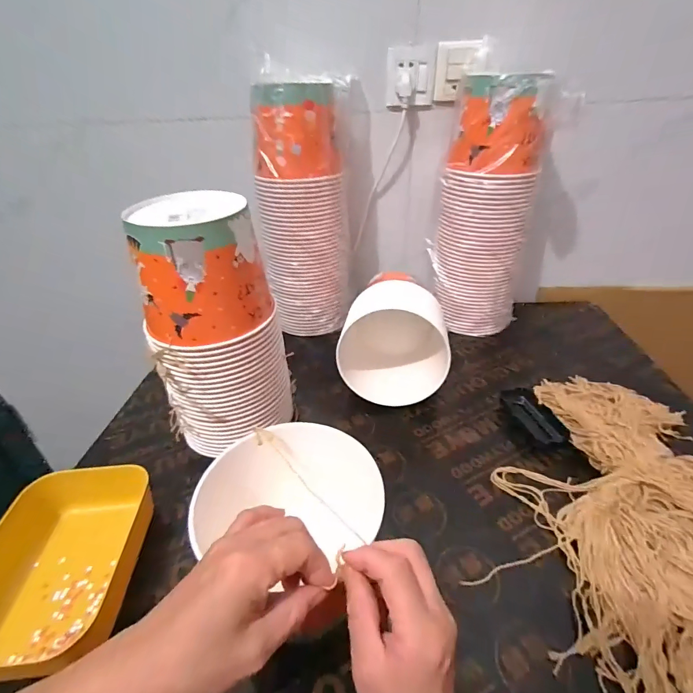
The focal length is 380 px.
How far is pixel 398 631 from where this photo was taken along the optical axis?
0.763 feet

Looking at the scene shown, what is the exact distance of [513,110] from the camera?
56.8 cm

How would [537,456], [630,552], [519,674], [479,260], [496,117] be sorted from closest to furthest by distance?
[519,674], [630,552], [537,456], [496,117], [479,260]

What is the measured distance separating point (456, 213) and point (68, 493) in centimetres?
69.2

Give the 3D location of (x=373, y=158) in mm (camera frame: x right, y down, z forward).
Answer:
(52, -367, 747)

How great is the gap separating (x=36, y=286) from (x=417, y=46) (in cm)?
72.8

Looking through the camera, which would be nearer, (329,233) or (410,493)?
(410,493)

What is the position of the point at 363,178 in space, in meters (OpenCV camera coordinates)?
(0.033, -0.327, 0.745)

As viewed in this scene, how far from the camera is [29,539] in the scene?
41.5cm

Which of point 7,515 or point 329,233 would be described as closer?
point 7,515

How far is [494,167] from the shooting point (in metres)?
0.609

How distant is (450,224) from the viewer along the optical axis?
0.687m

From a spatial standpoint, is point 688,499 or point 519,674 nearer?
point 519,674

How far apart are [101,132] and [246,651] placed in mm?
773

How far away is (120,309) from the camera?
2.321 feet

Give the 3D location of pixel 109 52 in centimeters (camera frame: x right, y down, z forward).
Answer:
(-38.4, -47.6, 61.9)

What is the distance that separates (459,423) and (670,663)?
1.026ft

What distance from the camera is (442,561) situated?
40.8 centimetres

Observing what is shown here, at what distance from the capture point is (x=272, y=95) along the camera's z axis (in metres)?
0.586

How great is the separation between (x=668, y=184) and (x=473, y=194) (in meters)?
0.522

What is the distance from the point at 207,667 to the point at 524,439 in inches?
18.71

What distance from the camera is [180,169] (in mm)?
797

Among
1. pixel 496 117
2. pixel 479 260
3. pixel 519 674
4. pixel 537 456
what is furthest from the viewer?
pixel 479 260
